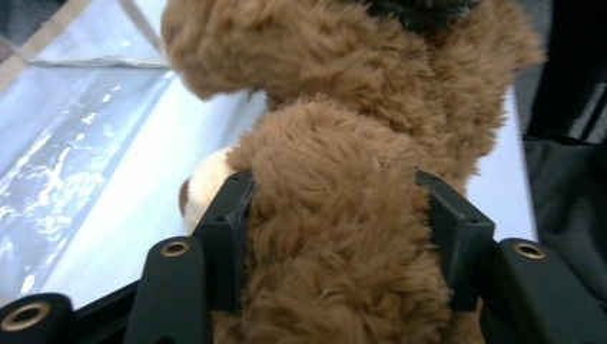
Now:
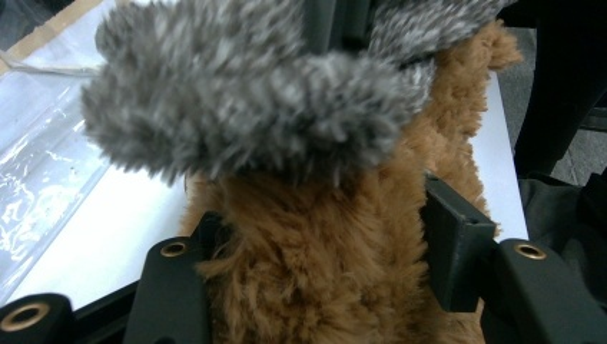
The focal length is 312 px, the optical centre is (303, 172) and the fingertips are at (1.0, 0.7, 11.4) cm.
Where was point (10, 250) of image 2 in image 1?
[46, 232]
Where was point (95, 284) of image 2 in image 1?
[121, 261]
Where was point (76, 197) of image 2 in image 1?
[99, 181]
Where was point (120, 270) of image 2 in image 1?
[143, 247]
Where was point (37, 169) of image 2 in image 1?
[62, 159]
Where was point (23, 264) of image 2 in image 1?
[58, 245]
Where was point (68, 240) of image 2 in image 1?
[94, 221]
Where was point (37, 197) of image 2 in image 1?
[65, 183]
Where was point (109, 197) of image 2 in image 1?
[128, 179]
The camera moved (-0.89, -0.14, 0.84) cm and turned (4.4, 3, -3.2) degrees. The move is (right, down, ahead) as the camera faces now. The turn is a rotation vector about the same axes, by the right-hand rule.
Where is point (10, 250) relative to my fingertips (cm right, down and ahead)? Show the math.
Match in image 1: (46, 232)
Lens distortion: small
Corrected for the turn = (46, 232) rotated by (-4.4, -3, 3.2) degrees = (9, 245)
Parallax in y = 245 - 250 = -5 px, too small to triangulate
Estimated depth ~ 21.1 cm
Right of the camera ~ -20.0 cm
Down from the camera ~ 5.3 cm
Offset = (right, down, depth) - fingertips = (-20.0, 5.3, 21.1) - (1.0, 0.7, 11.4) = (-21.0, 4.6, 9.7) cm
Between the fingers? no
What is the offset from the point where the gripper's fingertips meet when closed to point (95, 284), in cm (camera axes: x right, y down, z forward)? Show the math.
Match in image 1: (121, 261)
Lens distortion: small
Corrected for the turn = (121, 261) rotated by (-4.4, -3, 3.2) degrees = (88, 280)
Parallax in x = 88 - 95 = -7 px, too small to triangulate
Estimated depth ~ 19.3 cm
Right of the camera ~ -13.1 cm
Down from the camera ~ 7.0 cm
Offset = (right, down, depth) - fingertips = (-13.1, 7.0, 19.3) - (1.0, 0.7, 11.4) = (-14.1, 6.3, 7.9) cm
Between the fingers? no
